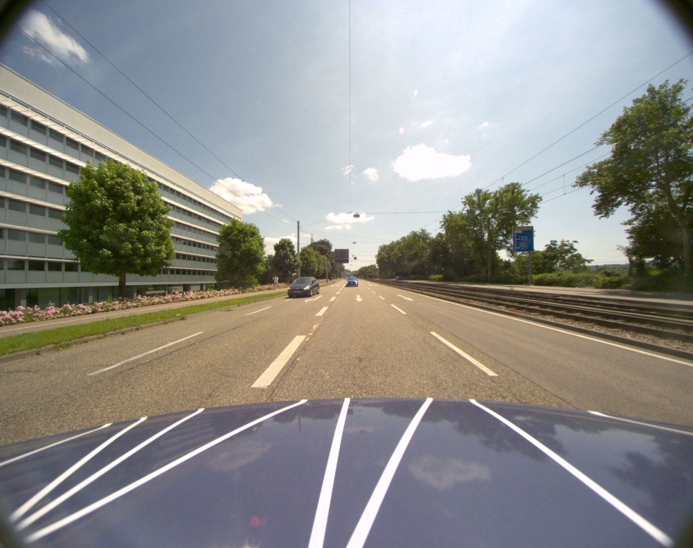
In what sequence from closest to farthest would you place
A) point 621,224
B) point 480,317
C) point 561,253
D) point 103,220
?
point 480,317 < point 103,220 < point 621,224 < point 561,253

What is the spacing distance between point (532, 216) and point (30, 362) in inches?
2077

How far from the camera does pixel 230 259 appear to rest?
938 inches

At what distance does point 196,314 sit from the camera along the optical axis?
35.7 ft

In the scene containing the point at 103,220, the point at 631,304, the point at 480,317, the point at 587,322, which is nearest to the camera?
the point at 587,322

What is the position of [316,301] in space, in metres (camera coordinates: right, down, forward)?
(-2.06, 1.63, 15.79)

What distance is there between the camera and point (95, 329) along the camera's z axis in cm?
782

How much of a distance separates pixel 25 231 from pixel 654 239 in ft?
221

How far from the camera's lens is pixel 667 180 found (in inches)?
685

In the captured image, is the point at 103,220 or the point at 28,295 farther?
the point at 28,295

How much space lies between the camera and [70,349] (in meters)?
6.06

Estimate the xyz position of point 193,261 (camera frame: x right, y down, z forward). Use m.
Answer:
(-36.87, -3.69, 58.07)

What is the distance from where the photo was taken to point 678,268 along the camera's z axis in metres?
18.8

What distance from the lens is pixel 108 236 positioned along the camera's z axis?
40.5 ft

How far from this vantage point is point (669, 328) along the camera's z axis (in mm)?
6522

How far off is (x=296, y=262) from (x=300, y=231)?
28.5 feet

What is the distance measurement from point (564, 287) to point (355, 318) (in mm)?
29449

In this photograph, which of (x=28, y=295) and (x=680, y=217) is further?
(x=28, y=295)

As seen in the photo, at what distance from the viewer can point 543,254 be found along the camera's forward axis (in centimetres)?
3844

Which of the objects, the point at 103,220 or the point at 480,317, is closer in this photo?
the point at 480,317

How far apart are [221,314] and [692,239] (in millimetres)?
36133

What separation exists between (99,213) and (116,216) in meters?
0.66

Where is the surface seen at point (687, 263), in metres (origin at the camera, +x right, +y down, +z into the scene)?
(26.16, -0.99, 18.75)
